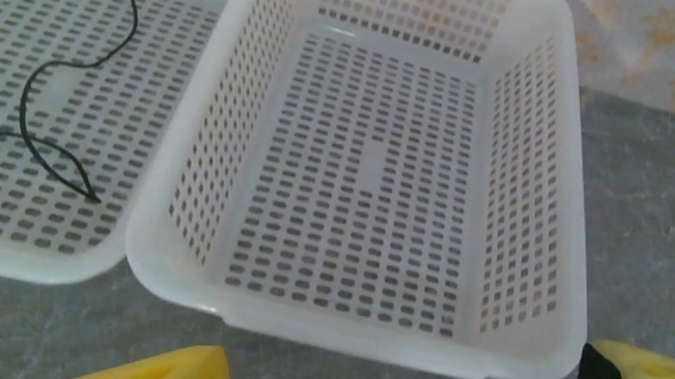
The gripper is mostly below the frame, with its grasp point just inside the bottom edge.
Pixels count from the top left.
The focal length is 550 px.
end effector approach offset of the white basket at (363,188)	325 millimeters
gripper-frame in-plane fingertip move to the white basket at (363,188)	Left: 27 millimeters / down: 137 millimeters
